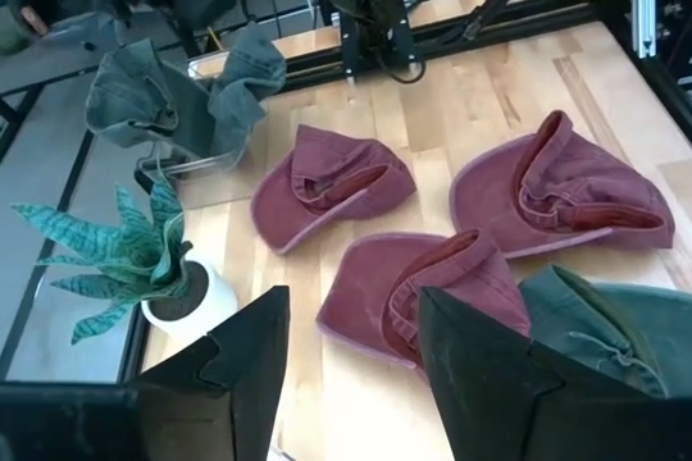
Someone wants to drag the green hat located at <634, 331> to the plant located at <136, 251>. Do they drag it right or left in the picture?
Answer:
left
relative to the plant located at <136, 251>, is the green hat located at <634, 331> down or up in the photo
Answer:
down
